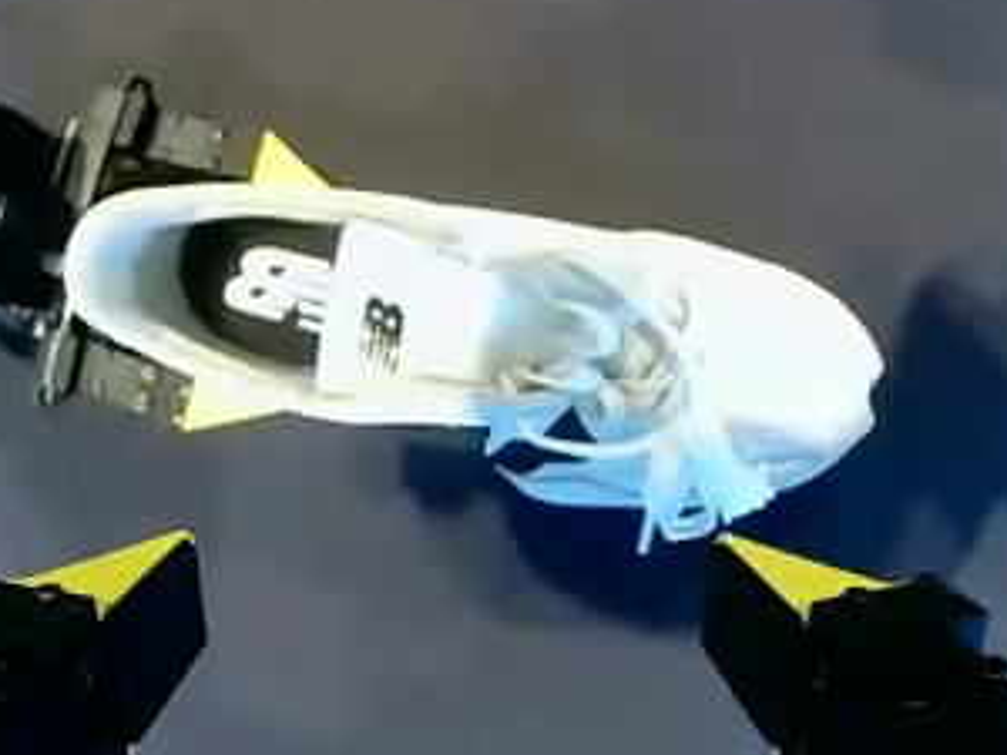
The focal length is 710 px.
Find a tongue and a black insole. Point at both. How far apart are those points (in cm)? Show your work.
Tongue: pixel (414, 313), depth ≈ 19.6 cm
Black insole: pixel (256, 273), depth ≈ 26.2 cm
Difference across the image ≈ 6.6 cm
Depth difference = 26.2 − 19.6 = 6.6 cm
Total distance = √(difference across the image² + depth difference²) = √(6.6² + 6.6²) = 9.3 cm
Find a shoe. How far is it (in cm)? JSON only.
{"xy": [703, 370], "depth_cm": 21.5}
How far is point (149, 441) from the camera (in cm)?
30.5
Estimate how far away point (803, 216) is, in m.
0.288
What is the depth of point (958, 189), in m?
0.282
